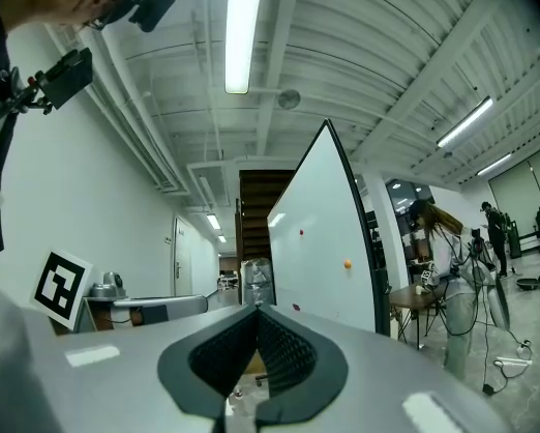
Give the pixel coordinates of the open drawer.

not in this picture

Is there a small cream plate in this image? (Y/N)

N

Where in the image do you see the whiteboard, and how far from the camera (in m)?

324,256, 0.6 m

distance from camera to point 240,88? Round it.

1.1 m

What's the distance to point 221,201 from the camera position? Round it.

3.4 m

